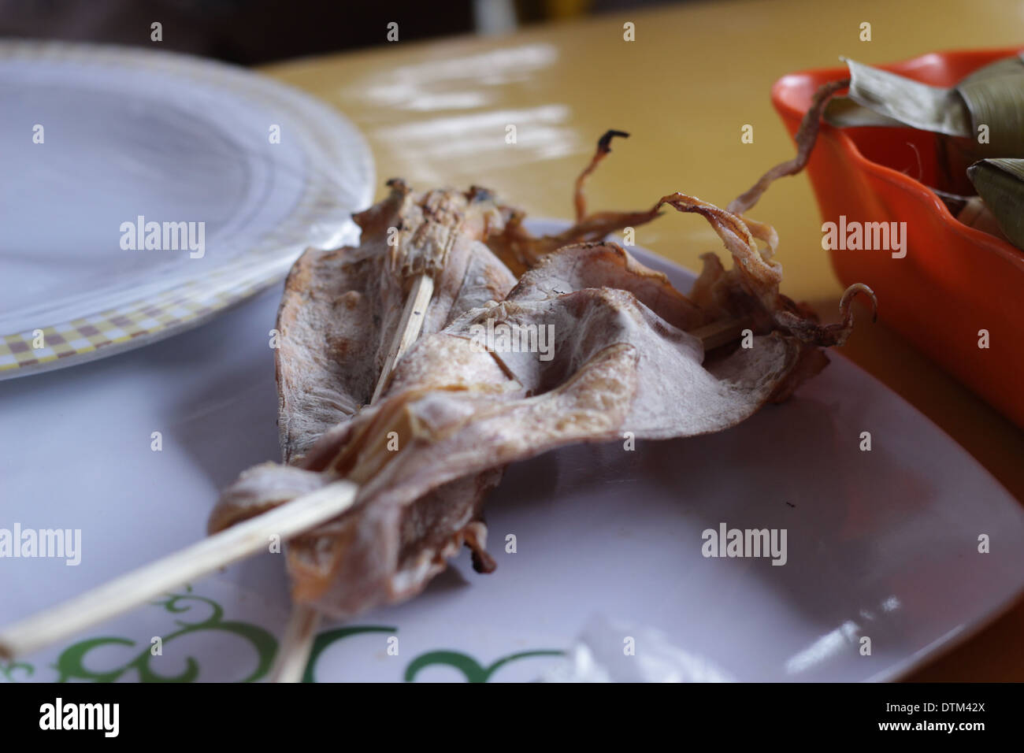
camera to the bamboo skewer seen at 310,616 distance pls 35.6cm
